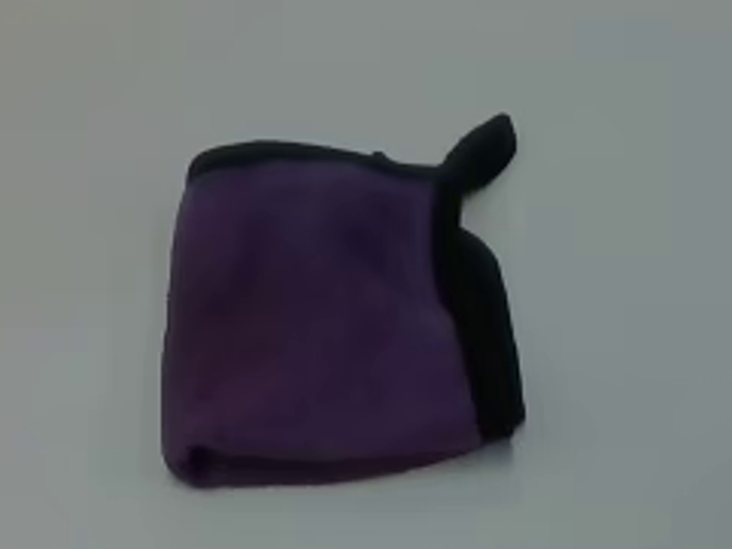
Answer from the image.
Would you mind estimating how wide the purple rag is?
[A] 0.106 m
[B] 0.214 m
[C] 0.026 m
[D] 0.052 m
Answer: A
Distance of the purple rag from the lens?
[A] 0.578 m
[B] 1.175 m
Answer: A
